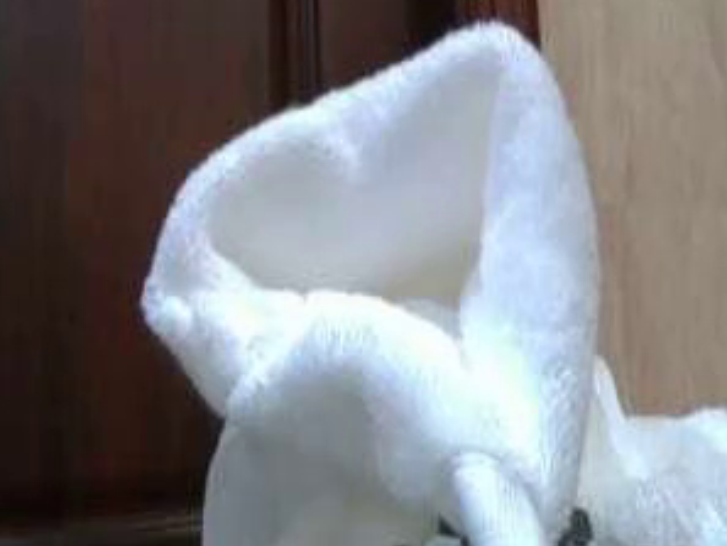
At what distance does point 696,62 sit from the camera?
0.815 metres

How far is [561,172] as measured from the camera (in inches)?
8.32

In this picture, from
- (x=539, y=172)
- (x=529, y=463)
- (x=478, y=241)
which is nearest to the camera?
(x=529, y=463)

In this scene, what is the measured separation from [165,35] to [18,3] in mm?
128

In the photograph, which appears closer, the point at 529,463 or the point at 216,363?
the point at 529,463

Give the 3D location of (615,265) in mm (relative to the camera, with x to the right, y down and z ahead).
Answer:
(247, -6, 769)

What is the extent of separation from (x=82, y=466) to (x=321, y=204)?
1.835ft

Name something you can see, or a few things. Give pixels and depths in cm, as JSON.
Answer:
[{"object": "towel", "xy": [414, 331], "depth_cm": 21.0}]

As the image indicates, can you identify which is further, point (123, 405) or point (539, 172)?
point (123, 405)

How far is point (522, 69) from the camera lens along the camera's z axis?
8.64 inches

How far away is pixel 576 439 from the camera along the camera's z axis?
19.2cm

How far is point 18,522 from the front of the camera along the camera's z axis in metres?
0.728

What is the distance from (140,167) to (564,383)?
648mm

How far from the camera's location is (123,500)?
0.743 m

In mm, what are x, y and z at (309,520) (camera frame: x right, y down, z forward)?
(-15, 52, 231)

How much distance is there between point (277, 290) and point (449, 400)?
0.079 meters

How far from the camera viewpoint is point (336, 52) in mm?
820

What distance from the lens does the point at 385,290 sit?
0.250m
